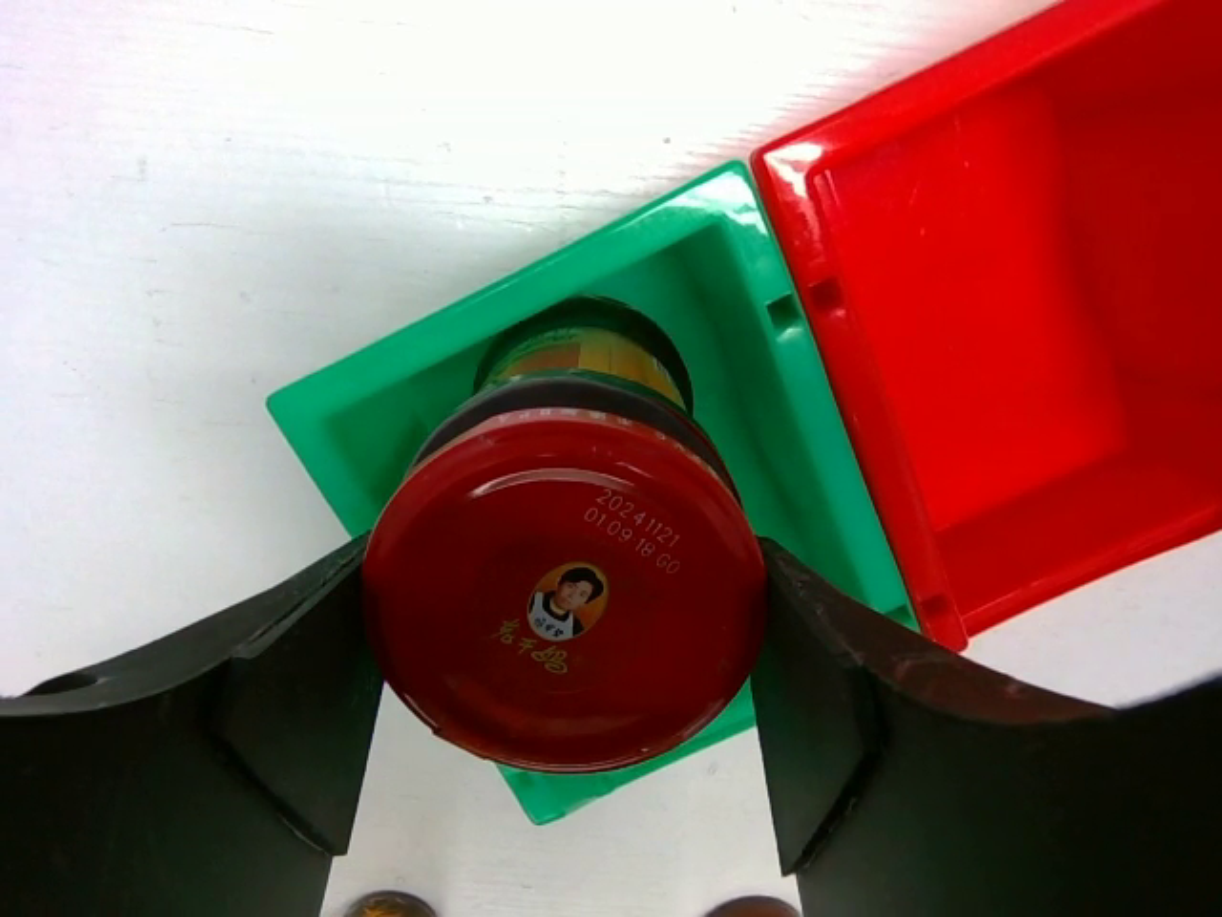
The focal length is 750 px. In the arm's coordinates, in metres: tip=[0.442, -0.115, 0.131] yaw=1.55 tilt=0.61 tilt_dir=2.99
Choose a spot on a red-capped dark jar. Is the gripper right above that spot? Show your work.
Red-capped dark jar: at (564, 612)
Going straight down, the gripper lands at: (569, 550)
Gap right in the picture ≈ -0.002 m
Gap up in the picture ≈ 0.003 m
Picture right, in the arm's axes = (cos(yaw), sin(yaw)) = (cos(1.55), sin(1.55)) = (0.021, 1.000)
Picture up, in the arm's axes = (-sin(yaw), cos(yaw)) = (-1.000, 0.021)
Move = gap right × picture right + gap up × picture up = -0.002 × (0.021, 1.000) + 0.003 × (-1.000, 0.021) = (-0.003, -0.002) m
Target = tip + move = (0.442, -0.115) + (-0.003, -0.002) = (0.439, -0.117) m
Length of the move = √((-0.003)² + (-0.002)²) = 0.004 m
Lined up (within 0.02 m)? 0.004 < 0.02, so yes
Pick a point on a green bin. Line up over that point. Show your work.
Green bin: at (361, 430)
Going straight down, the gripper lands at: (569, 550)
Gap right in the picture ≈ -0.047 m
Gap up in the picture ≈ 0.016 m
Picture right, in the arm's axes = (cos(yaw), sin(yaw)) = (cos(1.55), sin(1.55)) = (0.021, 1.000)
Picture up, in the arm's axes = (-sin(yaw), cos(yaw)) = (-1.000, 0.021)
Move = gap right × picture right + gap up × picture up = -0.047 × (0.021, 1.000) + 0.016 × (-1.000, 0.021) = (-0.017, -0.047) m
Target = tip + move = (0.442, -0.115) + (-0.017, -0.047) = (0.425, -0.162) m
Length of the move = √((-0.017)² + (-0.047)²) = 0.050 m
Lined up before the move (within 0.02 m)? 0.050 ≥ 0.02, so no
